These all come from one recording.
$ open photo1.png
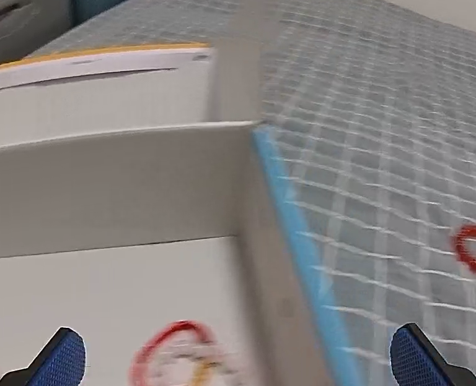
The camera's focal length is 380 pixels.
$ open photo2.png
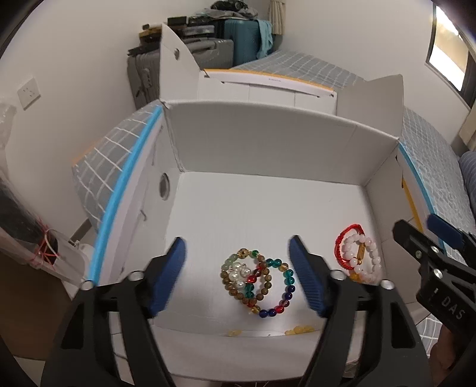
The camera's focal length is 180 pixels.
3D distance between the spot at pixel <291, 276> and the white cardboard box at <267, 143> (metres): 0.165
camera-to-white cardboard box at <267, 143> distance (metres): 0.222
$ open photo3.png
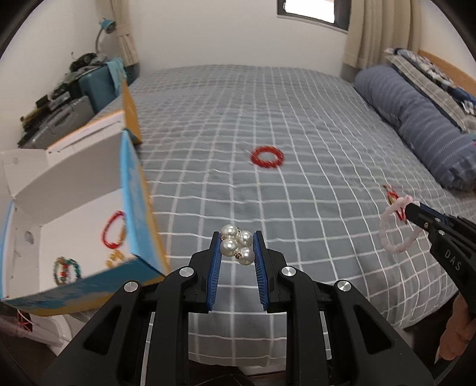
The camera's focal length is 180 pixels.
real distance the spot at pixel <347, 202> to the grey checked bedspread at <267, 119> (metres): 0.368
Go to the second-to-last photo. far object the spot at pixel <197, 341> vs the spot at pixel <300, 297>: spot at pixel <300, 297>
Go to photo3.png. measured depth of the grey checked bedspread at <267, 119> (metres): 0.542
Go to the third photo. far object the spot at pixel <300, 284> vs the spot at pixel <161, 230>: spot at pixel <161, 230>
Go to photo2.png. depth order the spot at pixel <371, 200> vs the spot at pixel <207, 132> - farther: spot at pixel <371, 200>
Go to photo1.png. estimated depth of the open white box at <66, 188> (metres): 0.261
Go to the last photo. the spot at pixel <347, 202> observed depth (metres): 0.304
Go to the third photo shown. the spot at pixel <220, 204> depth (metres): 0.305
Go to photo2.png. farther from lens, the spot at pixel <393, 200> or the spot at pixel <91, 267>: spot at pixel <393, 200>
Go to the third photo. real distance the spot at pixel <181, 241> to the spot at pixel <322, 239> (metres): 0.214
